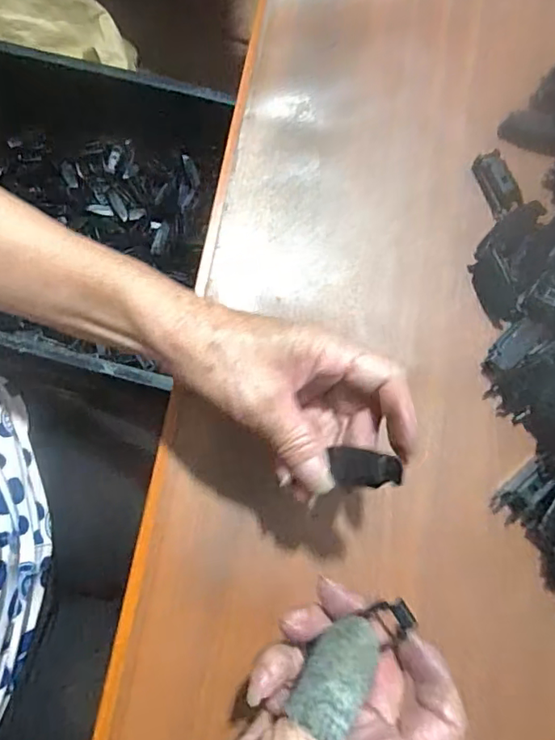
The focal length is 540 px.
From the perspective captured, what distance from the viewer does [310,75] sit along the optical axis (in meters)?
0.417

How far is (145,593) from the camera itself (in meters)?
0.344

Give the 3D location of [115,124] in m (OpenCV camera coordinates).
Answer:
(-0.265, -0.402, 0.832)

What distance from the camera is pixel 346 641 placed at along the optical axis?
23.8 centimetres

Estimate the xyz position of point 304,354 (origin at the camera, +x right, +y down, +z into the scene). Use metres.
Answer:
(0.011, -0.009, 0.266)

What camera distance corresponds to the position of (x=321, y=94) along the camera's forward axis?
0.412 meters

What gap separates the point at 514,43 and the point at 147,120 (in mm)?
583

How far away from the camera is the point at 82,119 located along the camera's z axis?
81.6cm

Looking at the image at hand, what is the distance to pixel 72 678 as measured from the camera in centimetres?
66.9

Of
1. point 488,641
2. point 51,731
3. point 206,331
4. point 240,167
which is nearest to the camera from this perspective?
point 206,331

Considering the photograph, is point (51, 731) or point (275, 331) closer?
point (275, 331)

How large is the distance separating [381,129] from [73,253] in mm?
262

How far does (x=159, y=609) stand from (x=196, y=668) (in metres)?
0.040

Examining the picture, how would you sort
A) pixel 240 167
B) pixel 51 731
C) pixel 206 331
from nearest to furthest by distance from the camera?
pixel 206 331 → pixel 240 167 → pixel 51 731

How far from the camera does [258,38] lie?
424 millimetres

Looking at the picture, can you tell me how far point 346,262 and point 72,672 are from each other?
1.989 feet

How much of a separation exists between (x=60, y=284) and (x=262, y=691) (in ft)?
0.718

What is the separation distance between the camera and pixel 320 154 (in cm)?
40.5

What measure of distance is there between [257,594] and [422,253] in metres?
0.261

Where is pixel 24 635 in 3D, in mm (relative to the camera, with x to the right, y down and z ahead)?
(-187, 192, 394)

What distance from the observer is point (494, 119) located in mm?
420

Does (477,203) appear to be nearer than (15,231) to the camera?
No

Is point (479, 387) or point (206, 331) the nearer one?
point (206, 331)
